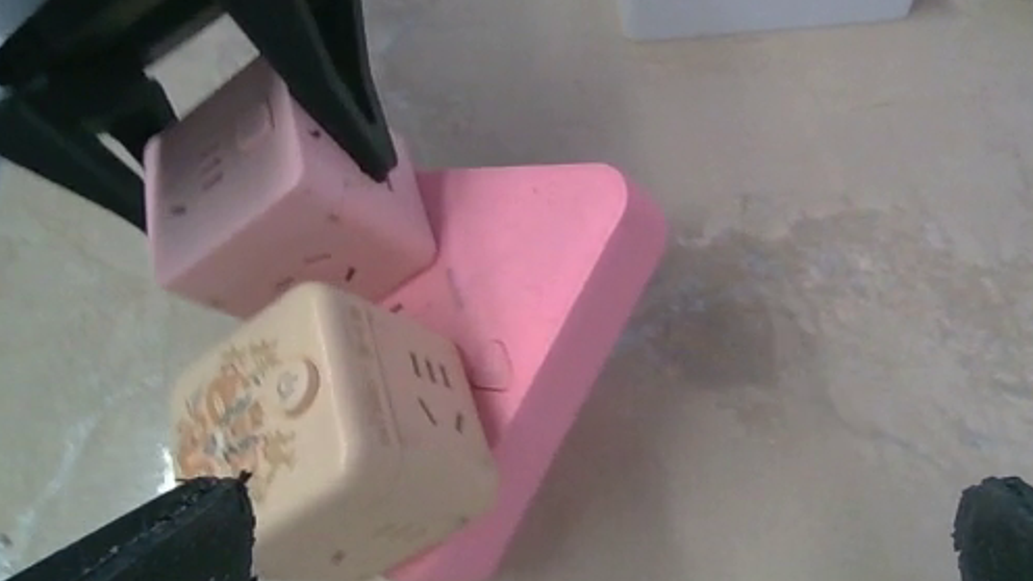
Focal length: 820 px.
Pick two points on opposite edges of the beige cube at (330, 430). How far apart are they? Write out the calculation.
Physical size ~ 7.1 cm
Edge pixels: (250, 321), (419, 551)
Apparent size = sqrt((419 - 250)**2 + (551 - 321)**2) = 285 px
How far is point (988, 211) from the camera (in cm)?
36.2
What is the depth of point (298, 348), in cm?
19.1
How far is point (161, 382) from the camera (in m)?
0.32
